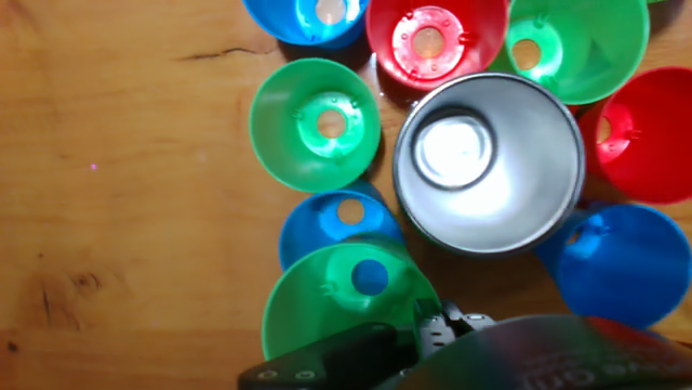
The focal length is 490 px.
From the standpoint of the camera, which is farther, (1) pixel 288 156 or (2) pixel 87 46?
(2) pixel 87 46

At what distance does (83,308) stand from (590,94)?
41.2cm

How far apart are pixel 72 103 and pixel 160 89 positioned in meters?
0.07

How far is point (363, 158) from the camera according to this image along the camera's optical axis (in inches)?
13.09

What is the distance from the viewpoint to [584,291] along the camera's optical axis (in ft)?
1.13

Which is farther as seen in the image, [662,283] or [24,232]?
[24,232]

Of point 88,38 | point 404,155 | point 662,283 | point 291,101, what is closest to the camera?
point 404,155

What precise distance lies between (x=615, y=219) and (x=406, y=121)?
199 mm

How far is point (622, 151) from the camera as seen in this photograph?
36.2 cm

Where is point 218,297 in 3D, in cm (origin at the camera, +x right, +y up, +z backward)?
(-11.0, -8.2, -40.2)

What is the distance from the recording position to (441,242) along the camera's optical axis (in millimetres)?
250

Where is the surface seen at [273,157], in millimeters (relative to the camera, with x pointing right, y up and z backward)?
(-51, 25, -309)

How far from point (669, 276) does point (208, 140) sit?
12.90 inches

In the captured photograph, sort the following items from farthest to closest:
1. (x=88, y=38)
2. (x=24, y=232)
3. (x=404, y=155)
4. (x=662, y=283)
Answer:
1. (x=24, y=232)
2. (x=88, y=38)
3. (x=662, y=283)
4. (x=404, y=155)

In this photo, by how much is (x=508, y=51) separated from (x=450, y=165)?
0.12m

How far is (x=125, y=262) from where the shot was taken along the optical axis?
40.1 centimetres

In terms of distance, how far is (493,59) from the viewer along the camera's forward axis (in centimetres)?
26.7

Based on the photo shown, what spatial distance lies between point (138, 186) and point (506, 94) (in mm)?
286

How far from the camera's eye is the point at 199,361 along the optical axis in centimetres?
41.2

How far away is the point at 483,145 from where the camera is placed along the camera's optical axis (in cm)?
36.4

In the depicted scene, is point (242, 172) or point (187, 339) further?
point (187, 339)

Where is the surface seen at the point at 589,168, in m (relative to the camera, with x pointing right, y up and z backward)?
(0.149, 0.018, -0.309)

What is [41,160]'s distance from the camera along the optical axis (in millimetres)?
392
